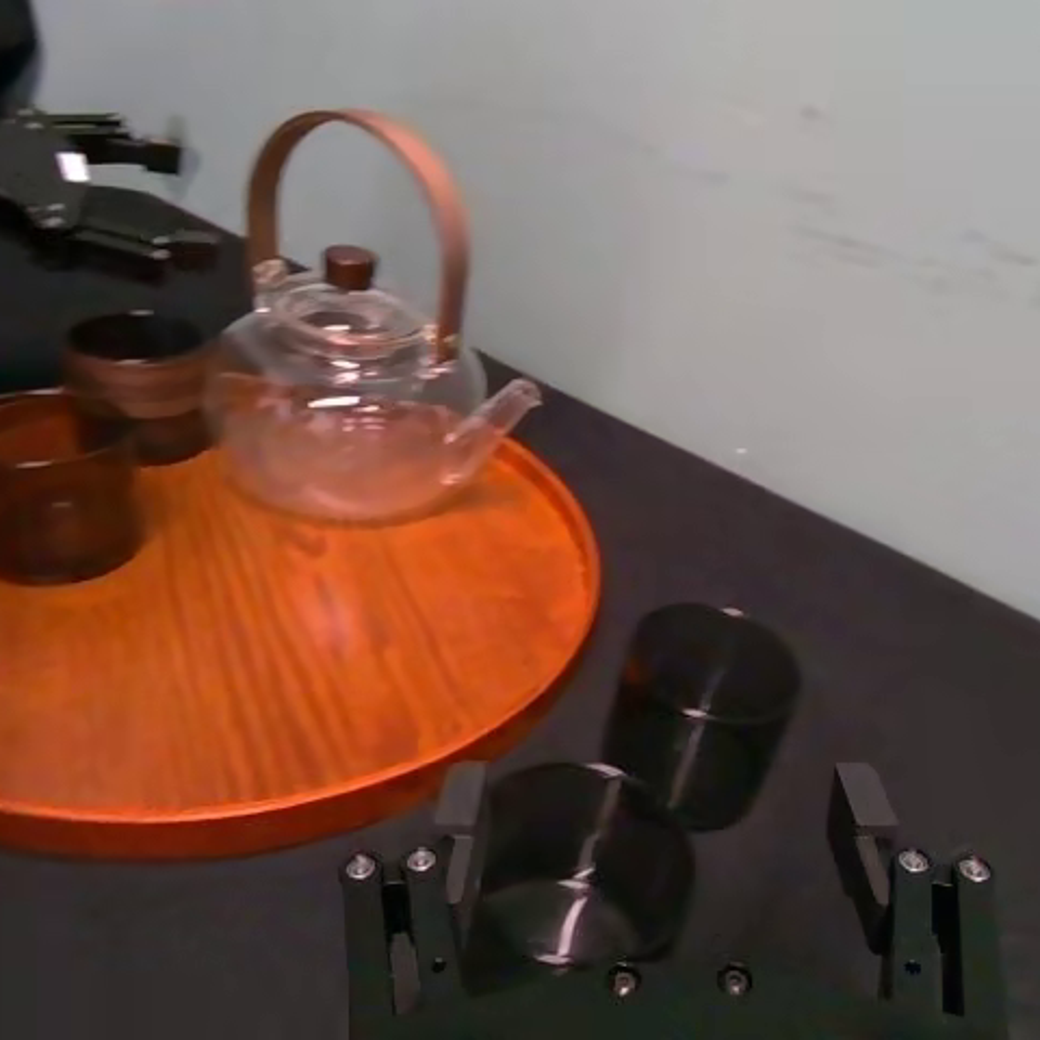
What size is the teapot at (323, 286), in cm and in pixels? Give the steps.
Actual size ≈ 18.8 cm
Edge pixels: (266, 145), (415, 512)
Apparent size = √((415 − 266)² + (512 − 145)²) = 396 px
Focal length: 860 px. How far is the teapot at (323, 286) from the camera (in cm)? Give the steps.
Depth = focal length × actual size ÷ apparent size = 860 × 18.8 ÷ 396 = 40.8 cm
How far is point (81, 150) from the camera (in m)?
0.423
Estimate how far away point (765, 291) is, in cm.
53.7
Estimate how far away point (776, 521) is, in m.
0.533
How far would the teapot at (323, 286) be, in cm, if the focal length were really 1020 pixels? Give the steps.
Depth = focal length × actual size ÷ apparent size = 1020 × 18.8 ÷ 396 = 48.4 cm
